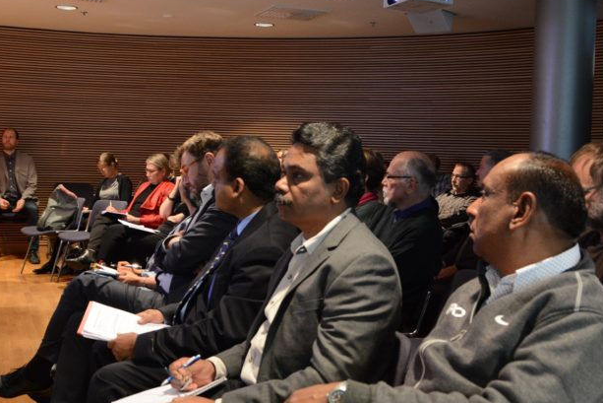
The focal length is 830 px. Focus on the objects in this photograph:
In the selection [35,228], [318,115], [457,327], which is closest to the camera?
[457,327]

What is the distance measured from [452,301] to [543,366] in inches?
19.3

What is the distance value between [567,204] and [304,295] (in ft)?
2.73

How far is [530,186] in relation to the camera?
6.40ft

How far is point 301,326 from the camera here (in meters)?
2.43

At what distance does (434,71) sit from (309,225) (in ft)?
27.8

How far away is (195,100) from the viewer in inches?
455

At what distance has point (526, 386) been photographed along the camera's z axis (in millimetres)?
1656

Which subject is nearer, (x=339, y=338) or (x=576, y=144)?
(x=339, y=338)

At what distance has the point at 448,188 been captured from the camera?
9.43m

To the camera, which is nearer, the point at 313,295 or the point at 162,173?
the point at 313,295

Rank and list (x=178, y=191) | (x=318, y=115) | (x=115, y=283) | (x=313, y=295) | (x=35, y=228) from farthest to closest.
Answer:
(x=318, y=115) > (x=35, y=228) > (x=178, y=191) > (x=115, y=283) > (x=313, y=295)

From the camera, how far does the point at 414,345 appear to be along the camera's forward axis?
2.35 metres

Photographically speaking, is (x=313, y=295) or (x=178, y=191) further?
(x=178, y=191)

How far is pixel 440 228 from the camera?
15.1 feet

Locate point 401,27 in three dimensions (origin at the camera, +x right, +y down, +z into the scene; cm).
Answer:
(122, -212, 1022)

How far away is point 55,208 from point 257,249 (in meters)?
7.04

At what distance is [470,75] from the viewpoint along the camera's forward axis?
34.3ft

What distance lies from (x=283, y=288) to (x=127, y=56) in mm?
9291

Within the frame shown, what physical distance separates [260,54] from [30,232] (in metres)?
4.10

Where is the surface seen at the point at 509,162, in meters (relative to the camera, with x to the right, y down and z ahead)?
(0.50, -0.09, 2.02)

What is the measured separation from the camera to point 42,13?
9738 mm

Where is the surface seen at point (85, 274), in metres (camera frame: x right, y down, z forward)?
(-1.13, 0.38, 4.31)
